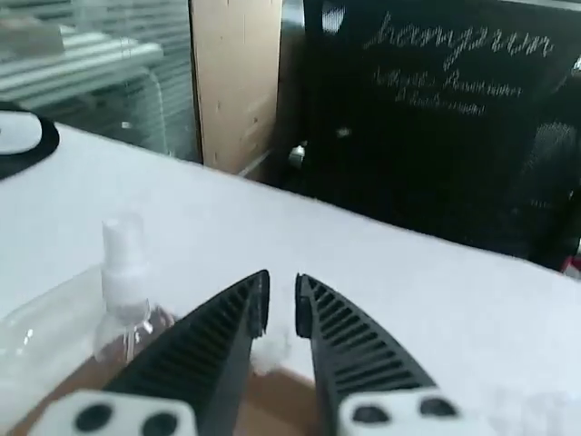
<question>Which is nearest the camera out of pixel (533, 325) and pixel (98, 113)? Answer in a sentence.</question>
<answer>Between pixel (533, 325) and pixel (98, 113), the one closer to the camera is pixel (533, 325).</answer>
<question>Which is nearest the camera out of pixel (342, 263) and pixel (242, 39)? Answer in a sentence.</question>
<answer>Between pixel (342, 263) and pixel (242, 39), the one closer to the camera is pixel (342, 263).</answer>
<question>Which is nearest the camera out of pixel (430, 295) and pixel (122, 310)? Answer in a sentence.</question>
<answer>Between pixel (430, 295) and pixel (122, 310), the one closer to the camera is pixel (122, 310).</answer>
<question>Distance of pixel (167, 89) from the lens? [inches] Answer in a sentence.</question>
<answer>The distance between the lens and pixel (167, 89) is 42 inches.</answer>
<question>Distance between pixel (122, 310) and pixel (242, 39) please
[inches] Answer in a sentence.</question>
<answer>The estimated distance from pixel (242, 39) to pixel (122, 310) is 41 inches.</answer>
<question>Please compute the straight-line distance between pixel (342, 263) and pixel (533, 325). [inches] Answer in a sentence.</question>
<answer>The distance from pixel (342, 263) to pixel (533, 325) is 7 inches.</answer>
